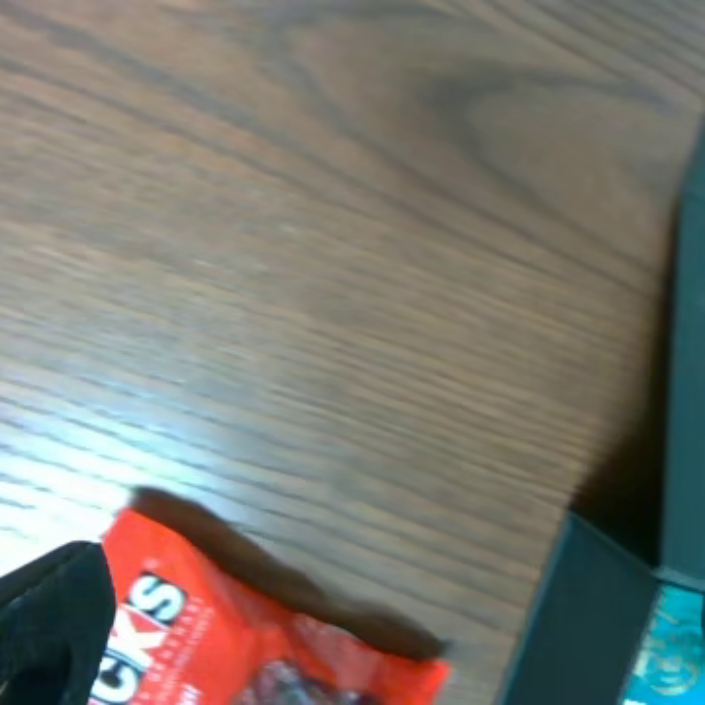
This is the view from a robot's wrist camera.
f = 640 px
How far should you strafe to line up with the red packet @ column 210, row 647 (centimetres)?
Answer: 7.8 to the left
